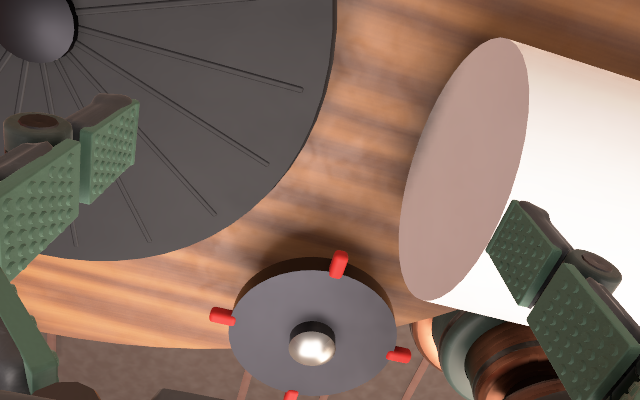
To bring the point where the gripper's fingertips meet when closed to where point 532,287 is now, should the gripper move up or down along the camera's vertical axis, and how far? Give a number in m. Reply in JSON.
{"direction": "down", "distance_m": 0.036}

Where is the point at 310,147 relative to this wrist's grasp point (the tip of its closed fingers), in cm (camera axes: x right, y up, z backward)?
(-1.2, 5.0, -32.5)

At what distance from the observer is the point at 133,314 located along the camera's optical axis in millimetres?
610

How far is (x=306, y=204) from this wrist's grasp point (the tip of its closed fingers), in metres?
0.36

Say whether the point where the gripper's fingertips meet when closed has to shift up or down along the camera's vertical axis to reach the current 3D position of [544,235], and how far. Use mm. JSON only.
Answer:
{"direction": "down", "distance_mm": 19}

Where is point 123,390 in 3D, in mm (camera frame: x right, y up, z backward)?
(-746, -723, -1737)

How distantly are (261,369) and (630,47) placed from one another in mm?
517

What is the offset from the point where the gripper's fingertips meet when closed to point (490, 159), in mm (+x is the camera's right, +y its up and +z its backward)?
(115, 21, -145)

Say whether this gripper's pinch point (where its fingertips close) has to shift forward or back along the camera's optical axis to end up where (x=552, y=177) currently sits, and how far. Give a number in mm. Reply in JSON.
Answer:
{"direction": "forward", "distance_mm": 109}

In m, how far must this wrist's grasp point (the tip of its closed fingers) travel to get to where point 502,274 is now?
0.07

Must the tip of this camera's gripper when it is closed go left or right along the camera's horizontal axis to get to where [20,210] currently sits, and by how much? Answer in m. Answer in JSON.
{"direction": "left", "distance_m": 0.068}

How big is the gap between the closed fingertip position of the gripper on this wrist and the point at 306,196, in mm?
353

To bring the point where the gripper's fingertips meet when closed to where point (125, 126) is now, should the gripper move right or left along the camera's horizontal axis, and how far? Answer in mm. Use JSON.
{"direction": "left", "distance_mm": 66}

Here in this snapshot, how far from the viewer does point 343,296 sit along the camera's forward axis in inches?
19.24

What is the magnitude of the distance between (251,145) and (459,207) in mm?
187

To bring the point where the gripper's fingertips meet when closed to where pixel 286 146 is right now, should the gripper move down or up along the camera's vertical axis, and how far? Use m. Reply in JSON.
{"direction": "up", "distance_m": 0.041}

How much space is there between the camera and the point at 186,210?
0.44m

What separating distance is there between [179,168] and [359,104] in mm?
191

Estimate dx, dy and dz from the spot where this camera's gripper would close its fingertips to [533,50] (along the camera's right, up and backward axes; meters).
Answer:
(0.148, 0.098, -0.152)

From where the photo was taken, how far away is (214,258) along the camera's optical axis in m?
0.57
